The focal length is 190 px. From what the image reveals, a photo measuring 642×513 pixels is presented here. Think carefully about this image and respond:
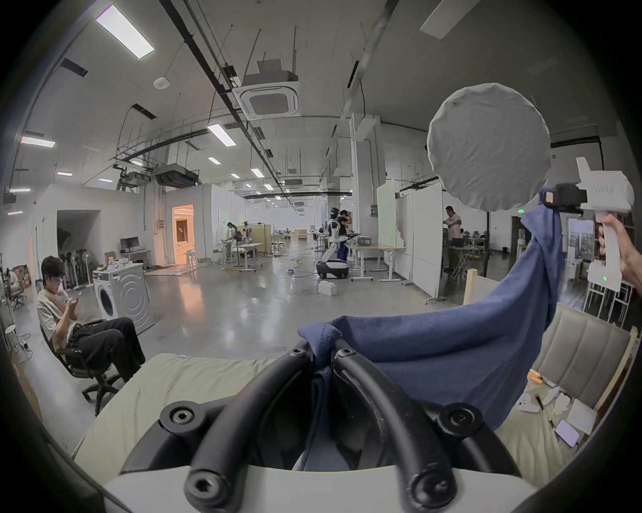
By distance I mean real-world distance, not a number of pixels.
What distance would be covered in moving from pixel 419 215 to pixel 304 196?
4810 millimetres

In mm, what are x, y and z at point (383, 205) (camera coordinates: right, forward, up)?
(1462, 4242, 1233)

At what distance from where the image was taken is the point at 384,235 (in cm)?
420.9

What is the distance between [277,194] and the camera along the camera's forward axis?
6.75 meters

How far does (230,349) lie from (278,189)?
21.324ft

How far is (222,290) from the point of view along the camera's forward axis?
3.54m

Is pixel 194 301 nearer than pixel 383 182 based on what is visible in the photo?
Yes

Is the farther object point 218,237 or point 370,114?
point 218,237

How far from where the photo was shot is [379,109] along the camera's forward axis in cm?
472.8

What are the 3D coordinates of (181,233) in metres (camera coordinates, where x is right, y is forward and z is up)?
(-5.290, 5.925, 0.900)

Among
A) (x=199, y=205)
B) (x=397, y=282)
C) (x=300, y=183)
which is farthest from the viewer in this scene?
(x=300, y=183)

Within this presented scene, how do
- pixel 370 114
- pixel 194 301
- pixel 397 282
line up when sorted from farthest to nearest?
pixel 370 114 > pixel 397 282 > pixel 194 301

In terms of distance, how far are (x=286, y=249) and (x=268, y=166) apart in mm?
3221

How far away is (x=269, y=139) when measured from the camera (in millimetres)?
6372

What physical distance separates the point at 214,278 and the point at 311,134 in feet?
19.93

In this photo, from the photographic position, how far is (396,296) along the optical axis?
297.8 centimetres

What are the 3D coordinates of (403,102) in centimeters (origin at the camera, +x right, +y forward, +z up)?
(245.0, 411.6, 465.8)

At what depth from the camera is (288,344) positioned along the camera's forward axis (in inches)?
71.38

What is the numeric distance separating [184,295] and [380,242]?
445.8cm

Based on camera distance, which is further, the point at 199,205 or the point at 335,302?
the point at 199,205

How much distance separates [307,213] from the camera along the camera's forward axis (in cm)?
699.6

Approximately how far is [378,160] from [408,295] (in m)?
4.67

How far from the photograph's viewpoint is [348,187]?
7.03m
